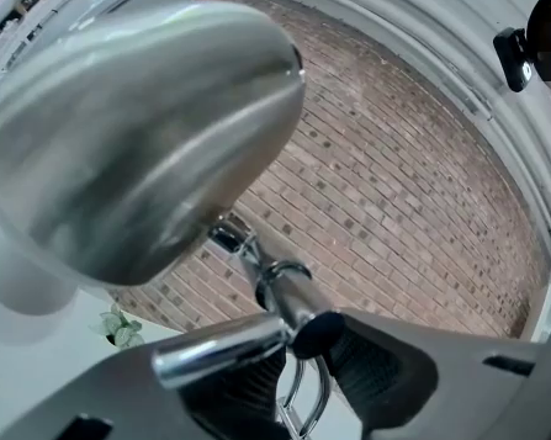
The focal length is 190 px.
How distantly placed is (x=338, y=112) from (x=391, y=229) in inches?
24.64

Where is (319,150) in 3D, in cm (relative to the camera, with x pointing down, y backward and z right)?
(-31.2, -78.6, 19.4)

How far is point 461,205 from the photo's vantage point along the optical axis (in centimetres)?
74.8

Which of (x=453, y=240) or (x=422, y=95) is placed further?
(x=422, y=95)

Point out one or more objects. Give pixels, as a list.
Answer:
- big shade (141, 139)

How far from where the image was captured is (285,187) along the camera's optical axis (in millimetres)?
771

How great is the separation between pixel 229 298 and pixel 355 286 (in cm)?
53.1

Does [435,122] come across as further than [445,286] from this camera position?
Yes

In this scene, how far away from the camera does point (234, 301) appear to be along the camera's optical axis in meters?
0.731

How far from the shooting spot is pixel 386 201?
0.758m

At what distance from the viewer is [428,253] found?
0.727m

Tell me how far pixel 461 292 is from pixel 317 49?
5.438 feet

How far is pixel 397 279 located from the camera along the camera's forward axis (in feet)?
2.365

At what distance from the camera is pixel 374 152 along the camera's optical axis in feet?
2.572

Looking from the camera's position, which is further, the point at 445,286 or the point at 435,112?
the point at 435,112

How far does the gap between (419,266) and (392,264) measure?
16.4cm

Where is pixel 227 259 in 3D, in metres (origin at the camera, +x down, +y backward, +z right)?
(0.160, -0.748, -0.197)

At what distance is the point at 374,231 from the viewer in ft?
2.448
